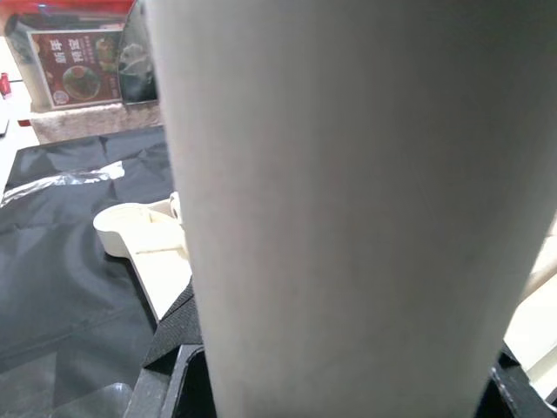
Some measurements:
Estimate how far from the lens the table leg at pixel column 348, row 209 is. 4.3 cm
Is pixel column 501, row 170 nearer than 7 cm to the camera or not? yes
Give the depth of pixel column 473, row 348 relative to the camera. 5.4 cm
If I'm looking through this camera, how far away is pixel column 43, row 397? 23.3 cm
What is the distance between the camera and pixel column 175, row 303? 8.1 cm
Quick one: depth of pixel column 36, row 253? 37.3 cm
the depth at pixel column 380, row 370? 5.4 cm
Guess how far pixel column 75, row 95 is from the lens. 96.3 cm
